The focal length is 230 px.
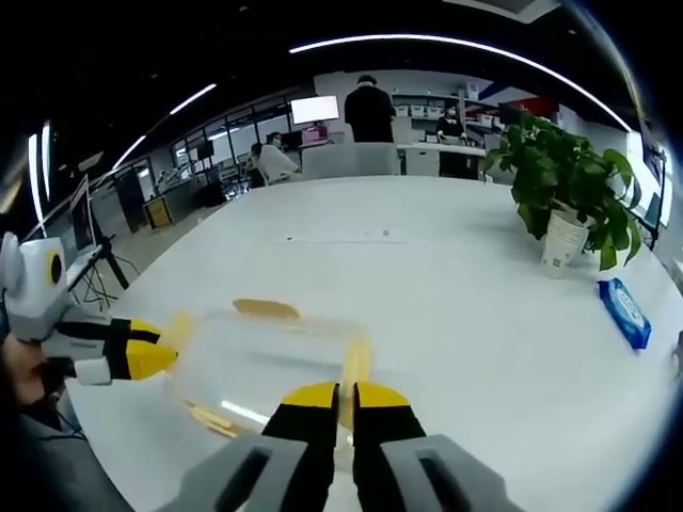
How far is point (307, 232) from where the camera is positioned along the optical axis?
0.505 metres

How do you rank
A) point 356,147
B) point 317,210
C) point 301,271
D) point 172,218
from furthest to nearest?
point 172,218
point 356,147
point 317,210
point 301,271

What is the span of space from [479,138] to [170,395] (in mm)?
4519

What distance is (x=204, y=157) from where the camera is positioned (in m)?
2.973

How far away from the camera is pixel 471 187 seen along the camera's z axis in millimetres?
740

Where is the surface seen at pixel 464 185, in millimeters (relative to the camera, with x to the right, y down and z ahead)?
(495, -363, 762)

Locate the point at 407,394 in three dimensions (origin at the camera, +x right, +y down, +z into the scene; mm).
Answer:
(62, 116, 188)

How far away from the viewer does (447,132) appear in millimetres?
2562

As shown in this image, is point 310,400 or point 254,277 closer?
point 310,400

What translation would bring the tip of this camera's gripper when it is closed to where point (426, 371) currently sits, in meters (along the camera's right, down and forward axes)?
(0.075, 0.046, 0.077)

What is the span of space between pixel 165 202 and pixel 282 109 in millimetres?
2824

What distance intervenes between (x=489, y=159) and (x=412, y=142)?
2.338 meters

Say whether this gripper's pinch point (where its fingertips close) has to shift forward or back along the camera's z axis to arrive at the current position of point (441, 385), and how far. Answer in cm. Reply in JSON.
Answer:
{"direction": "forward", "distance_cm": 6.0}

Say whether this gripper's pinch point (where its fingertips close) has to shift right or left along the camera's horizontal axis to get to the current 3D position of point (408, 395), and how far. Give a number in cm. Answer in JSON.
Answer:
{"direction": "right", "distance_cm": 5.2}

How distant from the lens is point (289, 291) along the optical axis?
33.6cm

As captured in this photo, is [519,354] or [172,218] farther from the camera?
[172,218]

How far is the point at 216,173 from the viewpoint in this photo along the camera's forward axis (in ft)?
11.760

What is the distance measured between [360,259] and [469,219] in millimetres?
323

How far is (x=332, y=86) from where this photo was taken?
9.805 feet

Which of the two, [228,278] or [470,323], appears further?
[228,278]

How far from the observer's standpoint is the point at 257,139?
147.03 inches

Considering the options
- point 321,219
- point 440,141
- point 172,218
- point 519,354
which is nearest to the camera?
point 519,354

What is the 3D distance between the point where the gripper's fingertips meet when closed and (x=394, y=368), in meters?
0.105

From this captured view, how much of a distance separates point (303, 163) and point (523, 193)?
91.2 centimetres

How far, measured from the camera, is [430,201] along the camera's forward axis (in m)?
0.607

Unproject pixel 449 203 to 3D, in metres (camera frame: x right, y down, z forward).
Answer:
(0.317, -0.211, 0.587)

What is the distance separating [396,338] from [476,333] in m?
0.101
